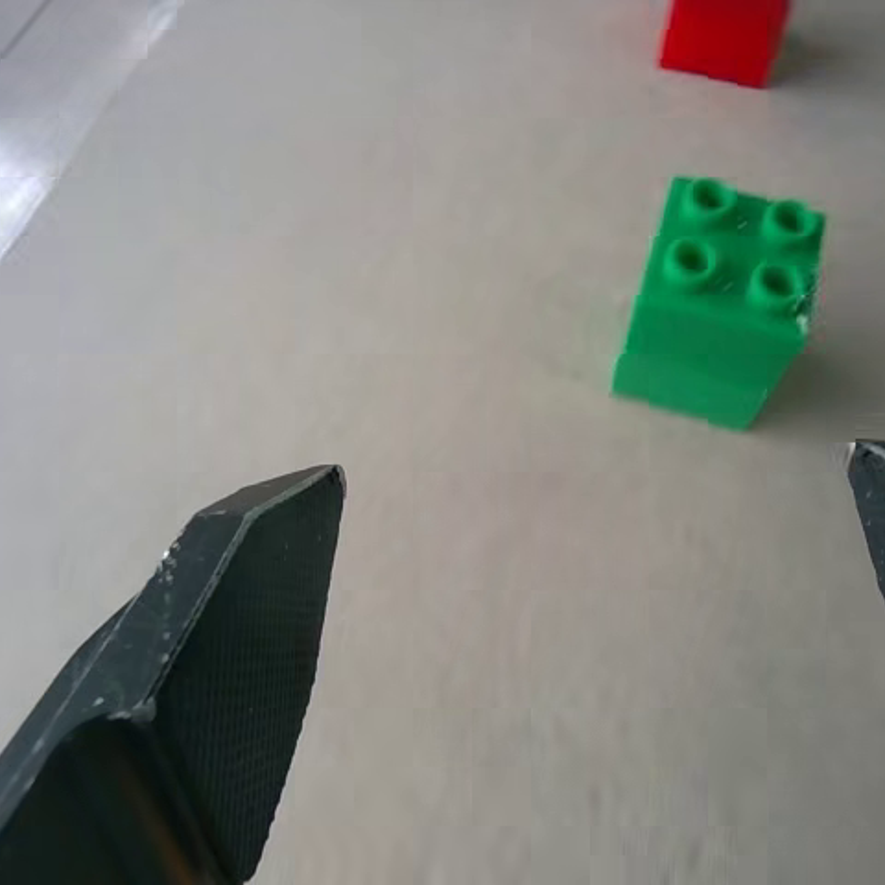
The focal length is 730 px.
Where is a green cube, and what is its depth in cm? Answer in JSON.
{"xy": [719, 305], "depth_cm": 13.2}
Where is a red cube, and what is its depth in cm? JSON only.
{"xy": [725, 37], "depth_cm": 19.4}
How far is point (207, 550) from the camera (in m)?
0.069
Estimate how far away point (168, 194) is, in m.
0.188
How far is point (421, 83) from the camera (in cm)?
20.5
